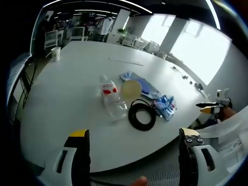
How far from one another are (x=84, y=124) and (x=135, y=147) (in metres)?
0.158

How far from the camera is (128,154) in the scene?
17.9cm

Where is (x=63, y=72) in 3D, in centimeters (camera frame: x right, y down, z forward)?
(-33.7, -11.7, 28.8)

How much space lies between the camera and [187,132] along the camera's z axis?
0.268 ft

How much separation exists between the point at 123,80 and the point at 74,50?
52.2 centimetres

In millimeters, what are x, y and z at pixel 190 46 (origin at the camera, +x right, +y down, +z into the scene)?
(1816, -1540, 1735)

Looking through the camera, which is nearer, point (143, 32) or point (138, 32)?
point (143, 32)

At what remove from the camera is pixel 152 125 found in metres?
0.267

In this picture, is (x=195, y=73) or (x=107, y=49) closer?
(x=107, y=49)

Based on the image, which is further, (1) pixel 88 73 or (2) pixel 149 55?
(2) pixel 149 55

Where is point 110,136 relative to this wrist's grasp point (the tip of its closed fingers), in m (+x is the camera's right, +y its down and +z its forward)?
(-0.055, 0.061, 0.076)

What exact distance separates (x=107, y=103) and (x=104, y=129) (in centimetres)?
7.9

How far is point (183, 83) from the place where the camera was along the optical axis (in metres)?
0.810

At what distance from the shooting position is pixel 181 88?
65.7cm

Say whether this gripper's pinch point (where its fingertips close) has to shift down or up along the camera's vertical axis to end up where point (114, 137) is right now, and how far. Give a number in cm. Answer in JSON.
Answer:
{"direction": "down", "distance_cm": 6.4}

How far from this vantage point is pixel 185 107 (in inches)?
17.95

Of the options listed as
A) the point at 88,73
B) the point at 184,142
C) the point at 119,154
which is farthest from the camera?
the point at 88,73

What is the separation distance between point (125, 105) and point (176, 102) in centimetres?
34.5

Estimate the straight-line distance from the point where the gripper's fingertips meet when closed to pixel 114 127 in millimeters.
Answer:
119

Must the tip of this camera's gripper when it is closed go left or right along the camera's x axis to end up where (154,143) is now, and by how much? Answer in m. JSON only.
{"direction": "right", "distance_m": 0.075}

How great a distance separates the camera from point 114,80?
376mm

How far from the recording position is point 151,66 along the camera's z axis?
742 millimetres

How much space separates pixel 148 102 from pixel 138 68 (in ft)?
1.059

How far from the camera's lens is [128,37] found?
2.726 metres

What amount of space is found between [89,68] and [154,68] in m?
0.576

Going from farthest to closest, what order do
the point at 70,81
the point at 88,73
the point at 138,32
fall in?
the point at 138,32 > the point at 88,73 > the point at 70,81

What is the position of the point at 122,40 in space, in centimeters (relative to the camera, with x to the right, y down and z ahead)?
(-39.0, -220.8, 274.6)
